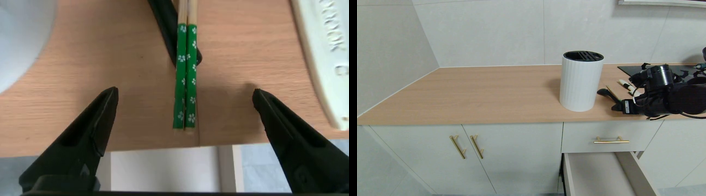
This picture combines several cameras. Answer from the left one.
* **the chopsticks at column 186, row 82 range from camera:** 13 centimetres
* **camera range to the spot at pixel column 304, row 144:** 8 centimetres
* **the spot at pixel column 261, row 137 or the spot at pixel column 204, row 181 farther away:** the spot at pixel column 204, row 181
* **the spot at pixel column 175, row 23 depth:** 14 centimetres
